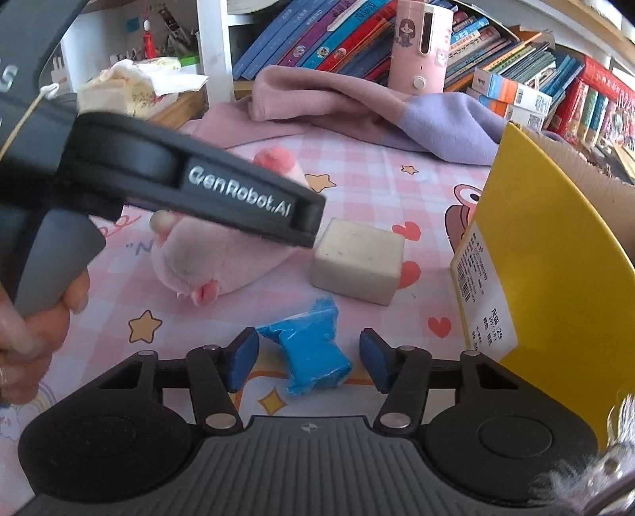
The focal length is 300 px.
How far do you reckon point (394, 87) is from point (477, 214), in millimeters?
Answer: 310 mm
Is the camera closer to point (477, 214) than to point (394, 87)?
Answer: Yep
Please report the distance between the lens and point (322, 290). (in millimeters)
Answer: 194 mm
